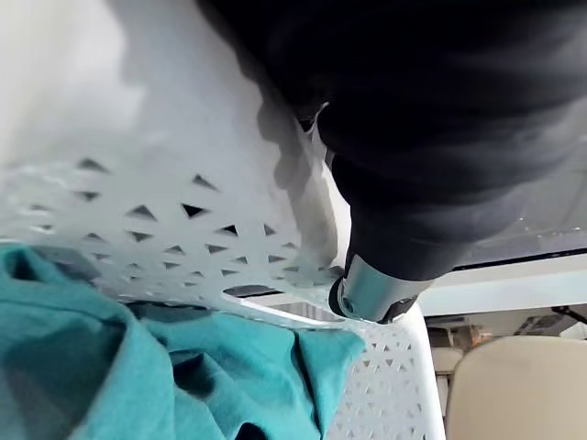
1. What's the camera depth reading for the teal cloth at (110, 368)?
10 cm
2. Can you measure point (23, 189) to the teal cloth at (110, 368)?
6 cm
3. Which has the larger depth value, point (23, 189) or point (98, 270)?
point (98, 270)
